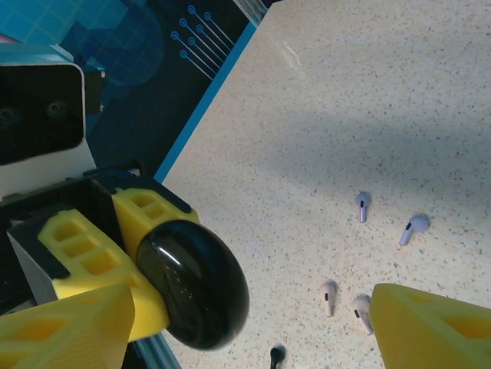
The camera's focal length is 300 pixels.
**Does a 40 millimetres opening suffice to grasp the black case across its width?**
Yes

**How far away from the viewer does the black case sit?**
Around 95 millimetres

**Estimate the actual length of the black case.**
Around 46 millimetres

